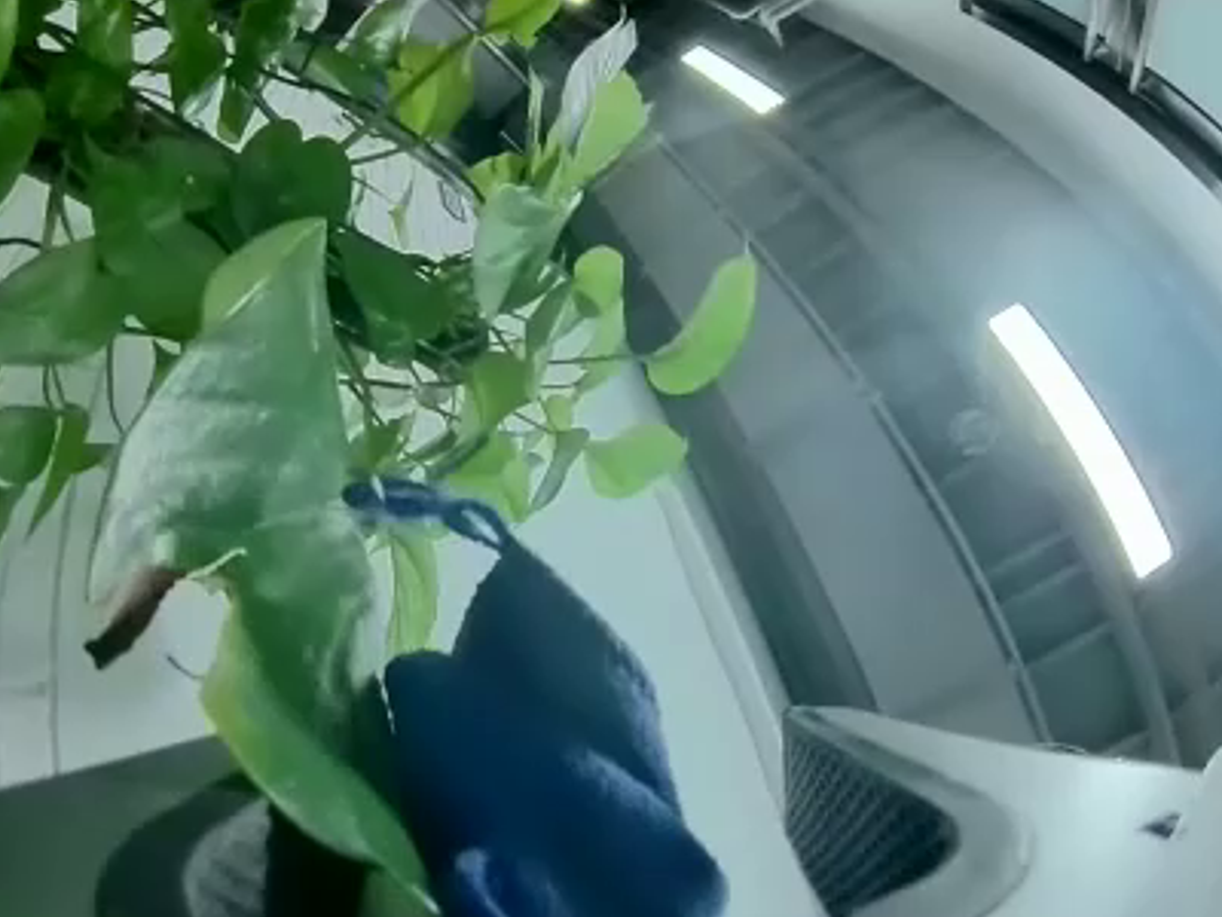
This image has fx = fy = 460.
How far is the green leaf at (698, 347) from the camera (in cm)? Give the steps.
Actual size ≈ 14.9 cm
Opposite edges: (666, 391), (756, 272)
Size in pixels = sqrt((756 - 666)^2 + (391 - 272)^2) = 149 px
Depth = focal length * actual size / size in pixels = 460 * 14.9 / 149 = 46.0 cm
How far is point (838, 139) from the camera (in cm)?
242.2
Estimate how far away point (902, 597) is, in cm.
167.8
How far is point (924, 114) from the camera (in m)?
2.114
